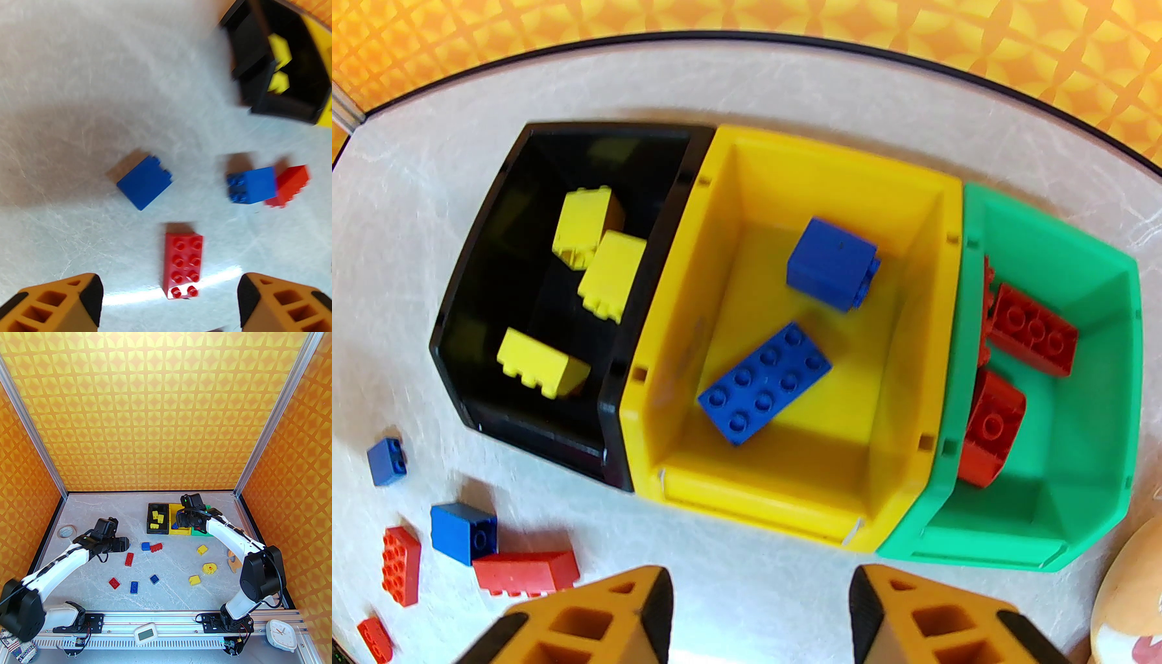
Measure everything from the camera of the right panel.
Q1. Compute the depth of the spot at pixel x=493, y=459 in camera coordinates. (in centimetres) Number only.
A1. 24.3

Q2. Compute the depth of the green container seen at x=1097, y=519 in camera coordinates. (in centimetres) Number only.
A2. 15.1

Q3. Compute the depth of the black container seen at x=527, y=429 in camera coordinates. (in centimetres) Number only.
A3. 19.9

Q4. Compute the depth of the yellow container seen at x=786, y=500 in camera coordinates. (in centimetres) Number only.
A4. 18.5

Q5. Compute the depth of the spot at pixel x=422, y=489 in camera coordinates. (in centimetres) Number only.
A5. 24.2

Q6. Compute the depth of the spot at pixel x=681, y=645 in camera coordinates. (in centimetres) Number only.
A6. 21.4

